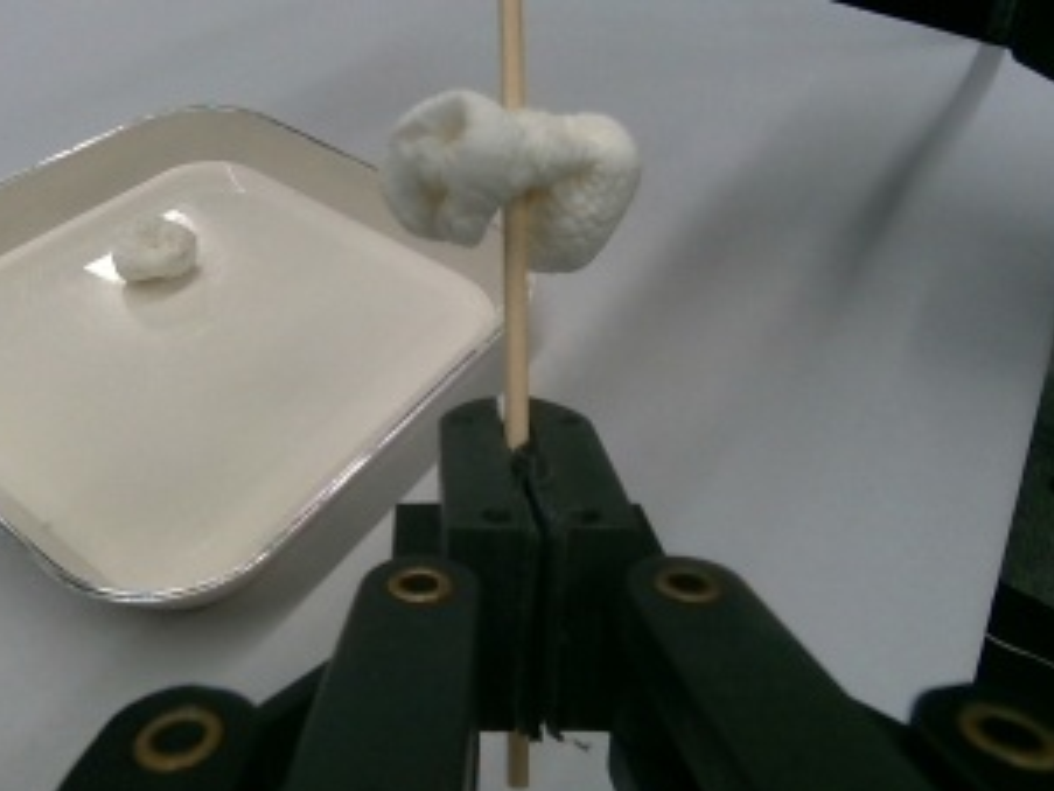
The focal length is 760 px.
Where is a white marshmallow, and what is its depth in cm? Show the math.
Location: (155, 253)
Edge pixels: (113, 250), (194, 250)
Size in pixels = 194 − 113 = 81 px
Physical size ≈ 2.2 cm
Depth = focal length × physical size / size in pixels = 760 × 2.2 / 81 = 20.6 cm
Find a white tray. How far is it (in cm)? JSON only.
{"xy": [166, 418], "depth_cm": 19.0}
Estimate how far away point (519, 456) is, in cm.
9.5
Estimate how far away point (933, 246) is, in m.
0.27
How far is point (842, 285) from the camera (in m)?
0.25
